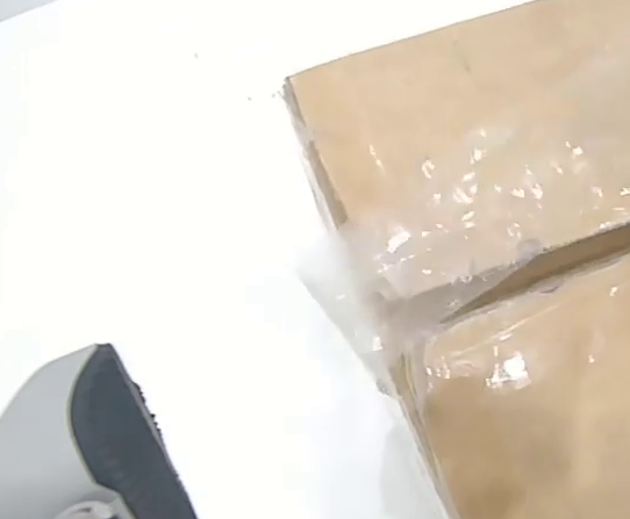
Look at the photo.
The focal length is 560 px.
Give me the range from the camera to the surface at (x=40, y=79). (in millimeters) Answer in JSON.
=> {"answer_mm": 470}
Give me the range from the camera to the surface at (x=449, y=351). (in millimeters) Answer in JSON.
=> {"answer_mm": 198}
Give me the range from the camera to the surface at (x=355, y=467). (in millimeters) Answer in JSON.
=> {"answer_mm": 346}
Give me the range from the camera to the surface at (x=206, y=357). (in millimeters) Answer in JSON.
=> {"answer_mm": 382}
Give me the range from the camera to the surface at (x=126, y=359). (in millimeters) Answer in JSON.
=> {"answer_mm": 387}
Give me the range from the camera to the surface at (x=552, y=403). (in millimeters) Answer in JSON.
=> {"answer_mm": 188}
